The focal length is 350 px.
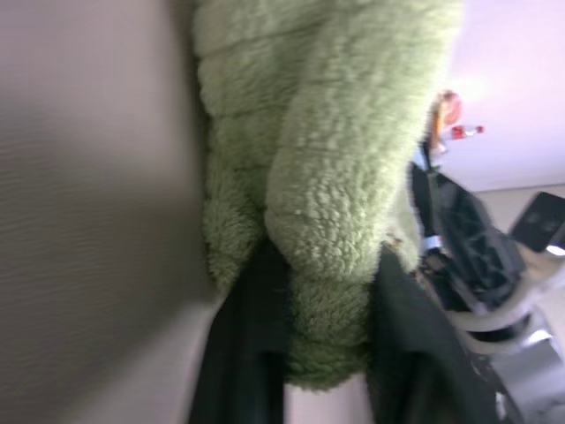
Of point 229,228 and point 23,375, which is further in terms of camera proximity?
point 229,228

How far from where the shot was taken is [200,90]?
80mm

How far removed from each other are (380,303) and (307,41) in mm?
50

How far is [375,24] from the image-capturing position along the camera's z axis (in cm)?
5.7

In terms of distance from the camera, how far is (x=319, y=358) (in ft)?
0.228

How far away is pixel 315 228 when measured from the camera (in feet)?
0.205

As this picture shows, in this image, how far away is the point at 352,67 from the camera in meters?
0.059

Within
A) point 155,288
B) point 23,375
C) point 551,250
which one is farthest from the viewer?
point 551,250

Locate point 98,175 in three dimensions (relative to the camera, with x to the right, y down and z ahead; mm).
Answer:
(-33, -7, 62)

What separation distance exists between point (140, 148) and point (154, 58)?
18 mm

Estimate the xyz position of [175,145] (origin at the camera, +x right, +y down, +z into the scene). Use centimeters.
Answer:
(-2.3, -1.5, 7.5)

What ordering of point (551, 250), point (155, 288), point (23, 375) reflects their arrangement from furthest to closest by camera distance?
point (551, 250) → point (155, 288) → point (23, 375)

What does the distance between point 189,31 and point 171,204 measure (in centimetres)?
3.8

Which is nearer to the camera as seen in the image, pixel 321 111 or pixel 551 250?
pixel 321 111

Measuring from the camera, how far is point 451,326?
0.218 feet

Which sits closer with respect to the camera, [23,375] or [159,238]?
[23,375]

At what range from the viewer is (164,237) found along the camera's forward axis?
0.075 meters

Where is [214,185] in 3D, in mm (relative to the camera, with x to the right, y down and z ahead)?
(-17, -7, 85)

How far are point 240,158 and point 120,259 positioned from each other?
3.3 cm

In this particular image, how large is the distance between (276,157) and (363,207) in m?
0.019

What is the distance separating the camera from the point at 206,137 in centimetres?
8.4

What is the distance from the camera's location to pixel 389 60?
0.190 ft
